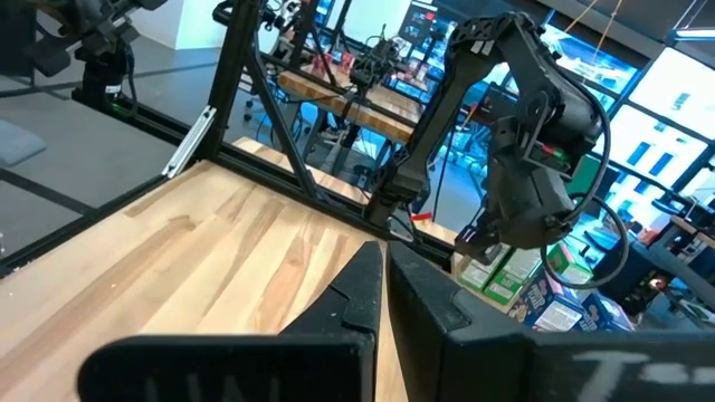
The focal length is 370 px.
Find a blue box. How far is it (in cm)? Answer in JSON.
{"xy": [547, 308], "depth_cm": 44.8}
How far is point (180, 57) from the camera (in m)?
3.727
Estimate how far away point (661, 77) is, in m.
3.693
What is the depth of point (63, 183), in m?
1.659
